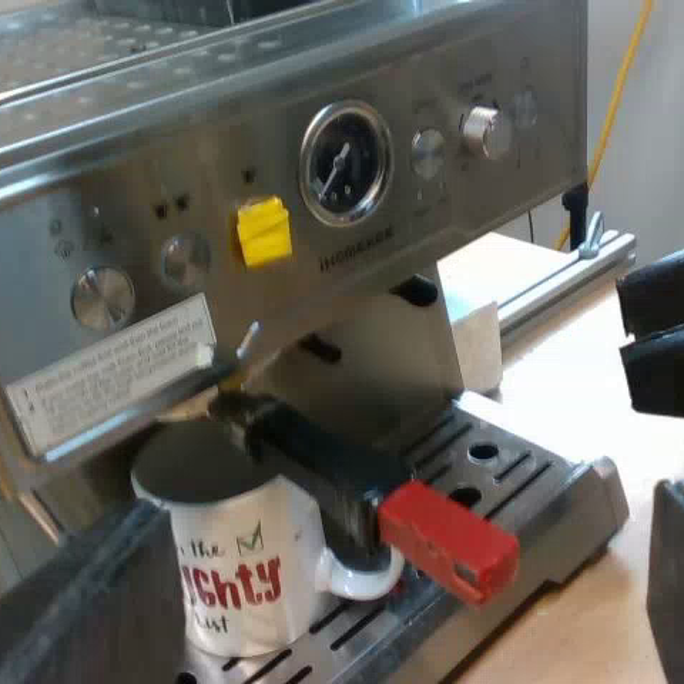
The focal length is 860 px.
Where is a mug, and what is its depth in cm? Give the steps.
Position in the image: (242, 570)
Opposite edges: (131, 479), (320, 614)
Apparent size = √((320 − 131)² + (614 − 479)²) = 232 px
Real size ≈ 11.3 cm
Distance = focal length × real size ÷ apparent size = 860 × 11.3 ÷ 232 = 41.9 cm
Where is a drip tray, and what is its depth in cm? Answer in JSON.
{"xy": [563, 492], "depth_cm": 48.9}
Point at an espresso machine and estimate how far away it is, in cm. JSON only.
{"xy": [207, 185], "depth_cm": 27.7}
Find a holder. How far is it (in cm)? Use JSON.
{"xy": [335, 463], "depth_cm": 30.5}
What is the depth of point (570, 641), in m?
0.47
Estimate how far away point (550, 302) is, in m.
0.76
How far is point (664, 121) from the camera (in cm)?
140.6
